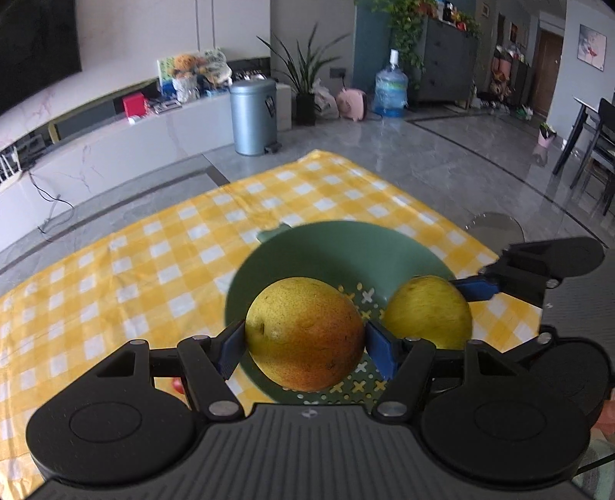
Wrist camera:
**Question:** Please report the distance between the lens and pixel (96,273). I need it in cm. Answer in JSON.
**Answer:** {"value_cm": 32.8}

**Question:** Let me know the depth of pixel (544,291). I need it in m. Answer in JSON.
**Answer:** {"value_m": 0.118}

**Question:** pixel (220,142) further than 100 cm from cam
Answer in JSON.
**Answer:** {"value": true}

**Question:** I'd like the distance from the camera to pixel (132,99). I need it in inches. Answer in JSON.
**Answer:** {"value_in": 47.0}

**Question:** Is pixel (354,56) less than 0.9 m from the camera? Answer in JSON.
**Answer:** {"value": false}

